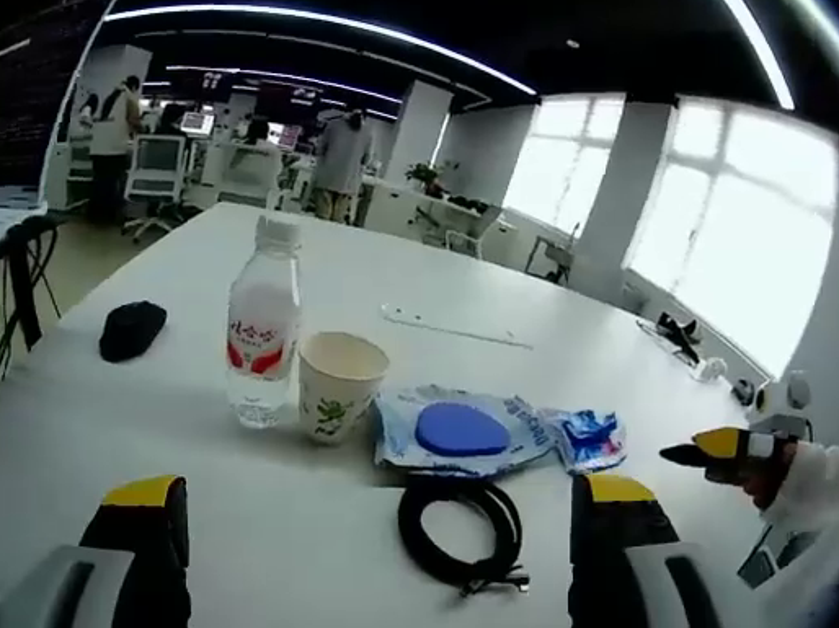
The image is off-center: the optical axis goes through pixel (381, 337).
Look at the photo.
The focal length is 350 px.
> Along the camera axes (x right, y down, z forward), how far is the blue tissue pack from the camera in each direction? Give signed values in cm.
(26.9, 13.6, 37.0)
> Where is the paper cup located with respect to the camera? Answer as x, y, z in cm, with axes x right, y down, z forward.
(-2.9, 4.0, 25.0)
